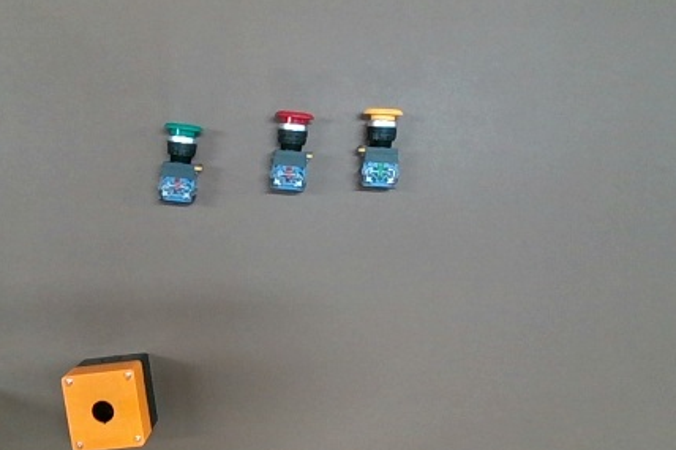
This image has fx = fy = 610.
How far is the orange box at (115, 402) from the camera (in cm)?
58.3
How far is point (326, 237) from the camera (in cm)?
63.4
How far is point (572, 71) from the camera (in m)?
0.61
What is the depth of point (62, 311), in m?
0.65
